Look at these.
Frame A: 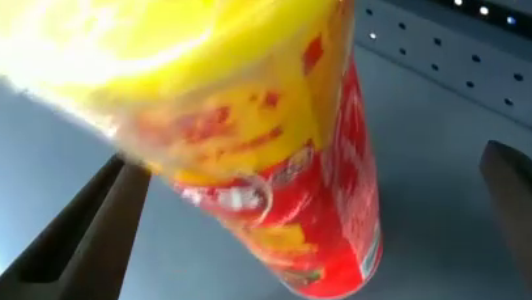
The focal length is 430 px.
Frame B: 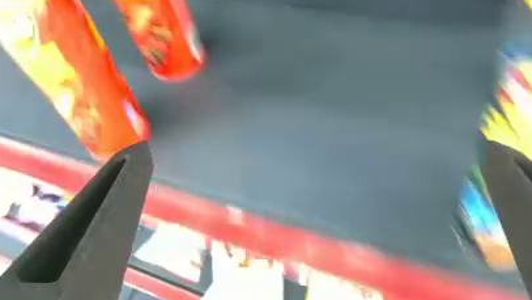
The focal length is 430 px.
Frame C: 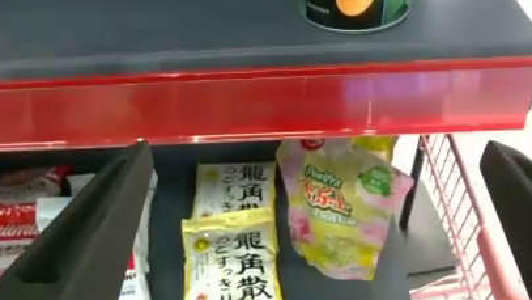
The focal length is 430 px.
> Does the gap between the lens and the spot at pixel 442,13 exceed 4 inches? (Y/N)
Y.
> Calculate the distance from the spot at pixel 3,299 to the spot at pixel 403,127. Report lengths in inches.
Just about 8.6 inches.
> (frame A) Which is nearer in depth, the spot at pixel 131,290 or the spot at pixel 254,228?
The spot at pixel 254,228 sits closer.
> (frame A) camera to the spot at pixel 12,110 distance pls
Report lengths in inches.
Somewhere near 14.9 inches.
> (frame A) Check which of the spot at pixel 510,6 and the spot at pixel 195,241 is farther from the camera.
The spot at pixel 195,241, it's more distant.
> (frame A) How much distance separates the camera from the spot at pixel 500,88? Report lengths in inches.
Looks like 10.1 inches.
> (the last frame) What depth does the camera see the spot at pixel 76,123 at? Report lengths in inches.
10.1 inches or so.
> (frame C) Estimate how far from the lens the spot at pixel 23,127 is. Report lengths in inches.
Looks like 10.2 inches.
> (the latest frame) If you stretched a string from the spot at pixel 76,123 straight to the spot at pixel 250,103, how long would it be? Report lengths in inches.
The distance is about 4.1 inches.
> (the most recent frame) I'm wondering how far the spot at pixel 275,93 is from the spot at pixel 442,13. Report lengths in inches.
I'd say 4.4 inches.
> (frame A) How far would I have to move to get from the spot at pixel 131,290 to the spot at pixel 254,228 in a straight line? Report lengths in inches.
Somewhere around 7.1 inches.
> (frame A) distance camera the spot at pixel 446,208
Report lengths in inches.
Estimated at 9.9 inches.
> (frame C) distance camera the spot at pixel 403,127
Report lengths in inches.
The camera is 9.8 inches from the spot at pixel 403,127.
